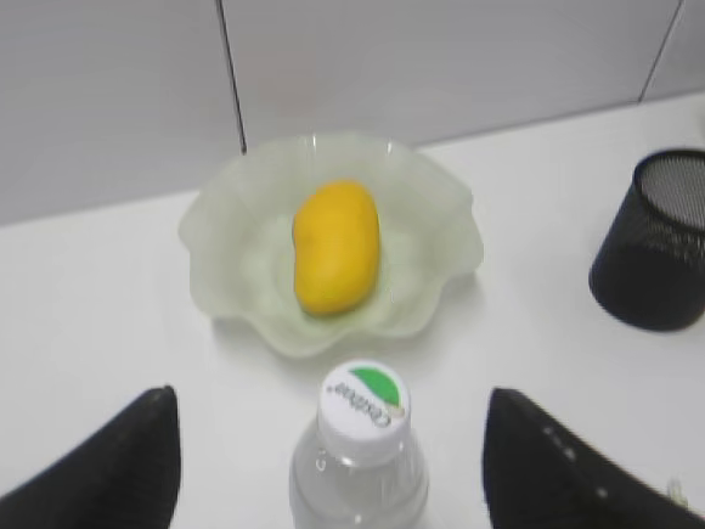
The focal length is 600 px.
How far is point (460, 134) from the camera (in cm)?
56.4
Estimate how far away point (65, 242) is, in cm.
49.2
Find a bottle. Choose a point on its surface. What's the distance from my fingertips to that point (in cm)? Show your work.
Where the fingertips would meet: at (329, 446), depth ~ 12.0 cm
Bottle: at (359, 488), depth ~ 21.7 cm
Ahead = object depth - fingertip depth = 21.7 - 12.0 = 9.7 cm
Right of the fingertips ~ 1.3 cm
Down from the fingertips ~ 4.4 cm
Total distance = sqrt(ahead**2 + right**2 + down**2) = sqrt(9.7**2 + 1.3**2 + 4.4**2) = 10.7 cm
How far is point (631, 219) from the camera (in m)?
0.38
